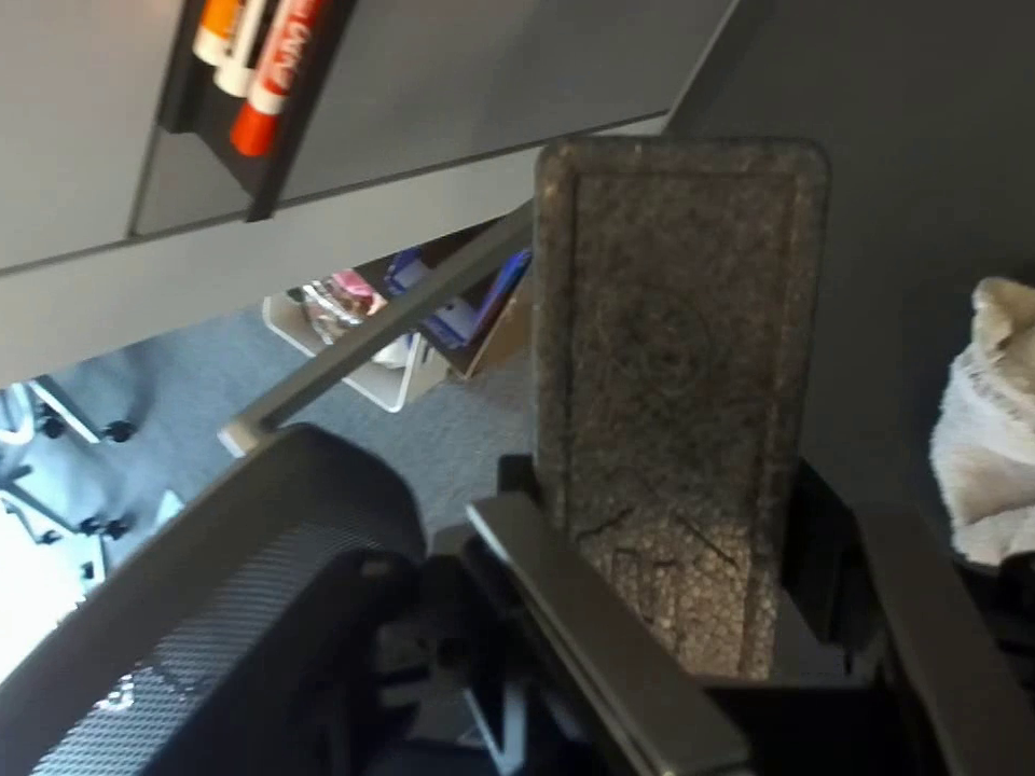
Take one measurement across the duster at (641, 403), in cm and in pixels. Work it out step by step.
True size ~ 4.9 cm
Edge pixels: (537, 398), (802, 411)
Size in pixels = sqrt((802 - 537)**2 + (411 - 398)**2) = 265 px
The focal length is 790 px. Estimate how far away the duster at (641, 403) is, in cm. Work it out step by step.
Distance = focal length * true size / size in pixels = 790 * 4.9 / 265 = 14.6 cm
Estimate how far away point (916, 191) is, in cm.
36.0
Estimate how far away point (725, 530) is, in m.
0.153
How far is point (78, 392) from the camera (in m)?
2.426
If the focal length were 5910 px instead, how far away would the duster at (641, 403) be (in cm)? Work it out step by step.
Distance = focal length * true size / size in pixels = 5910 * 4.9 / 265 = 109.3 cm
